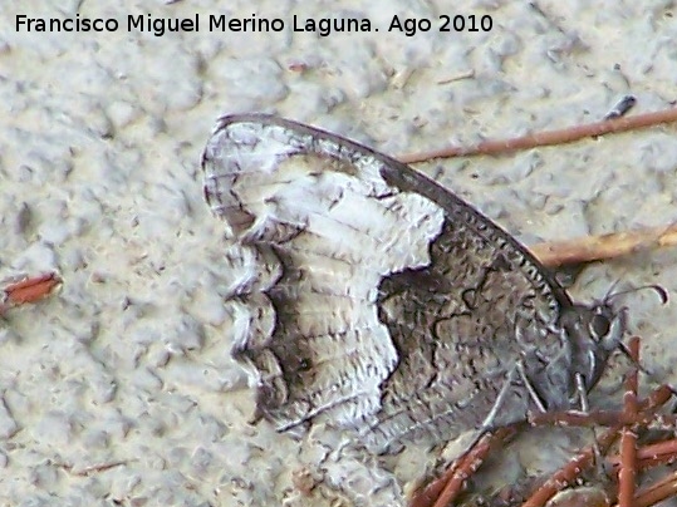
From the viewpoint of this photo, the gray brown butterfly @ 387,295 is 16.0 cm away.
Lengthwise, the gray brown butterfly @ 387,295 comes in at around 3.3 cm.
